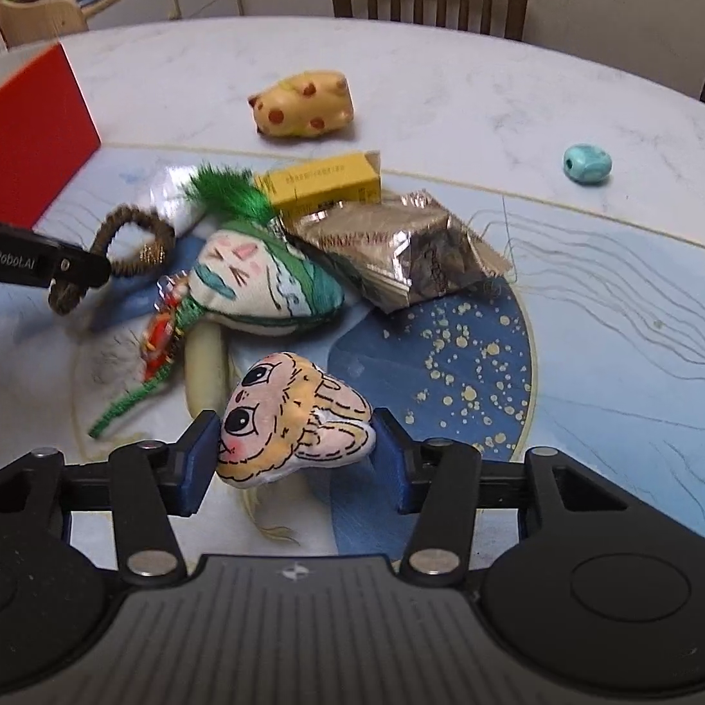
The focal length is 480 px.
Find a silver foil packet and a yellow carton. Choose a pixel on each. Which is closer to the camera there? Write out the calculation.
Silver foil packet: pixel (396, 251), depth ≈ 21.4 cm
Yellow carton: pixel (325, 184), depth ≈ 26.5 cm
Compare the depths: 21.4 < 26.5
Answer: silver foil packet
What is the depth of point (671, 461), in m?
0.171
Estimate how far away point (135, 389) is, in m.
0.224
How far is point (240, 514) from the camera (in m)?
0.190
